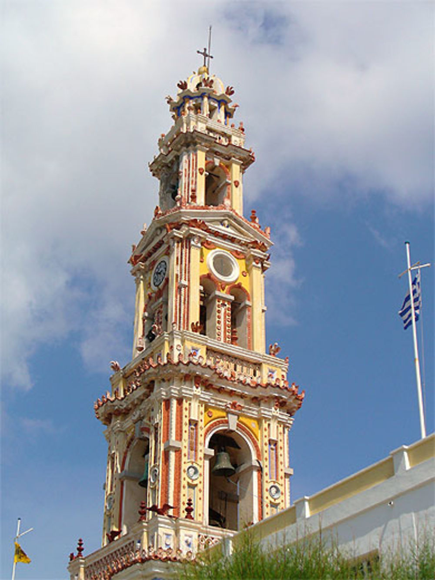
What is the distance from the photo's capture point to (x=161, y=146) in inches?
1508

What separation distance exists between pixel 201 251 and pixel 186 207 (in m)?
1.87

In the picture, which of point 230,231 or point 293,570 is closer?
point 293,570

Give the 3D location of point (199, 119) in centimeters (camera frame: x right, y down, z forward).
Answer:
(-77, -710, 3719)

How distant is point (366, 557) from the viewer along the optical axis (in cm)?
1827

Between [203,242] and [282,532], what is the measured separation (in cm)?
1428

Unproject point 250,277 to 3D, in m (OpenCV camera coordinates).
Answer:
(1.27, -0.46, 33.94)

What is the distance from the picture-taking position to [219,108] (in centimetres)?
3894

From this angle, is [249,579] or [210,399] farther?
[210,399]

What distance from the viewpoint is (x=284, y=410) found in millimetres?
31141

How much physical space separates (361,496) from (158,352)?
41.7 ft

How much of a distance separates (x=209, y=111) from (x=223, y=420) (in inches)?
604

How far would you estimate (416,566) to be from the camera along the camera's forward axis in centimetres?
1573

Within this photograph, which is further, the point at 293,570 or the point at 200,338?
the point at 200,338

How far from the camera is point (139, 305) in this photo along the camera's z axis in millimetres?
34594

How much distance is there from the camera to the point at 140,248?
35719mm

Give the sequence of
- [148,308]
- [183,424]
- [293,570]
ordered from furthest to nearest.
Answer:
[148,308] > [183,424] > [293,570]

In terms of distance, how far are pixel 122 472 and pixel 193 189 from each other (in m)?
11.5

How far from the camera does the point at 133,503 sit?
29828 mm

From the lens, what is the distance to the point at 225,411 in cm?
2984

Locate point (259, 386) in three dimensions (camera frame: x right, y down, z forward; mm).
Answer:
(1454, 3296, 30531)

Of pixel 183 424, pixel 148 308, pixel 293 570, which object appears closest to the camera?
pixel 293 570

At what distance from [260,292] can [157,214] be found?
16.8 feet
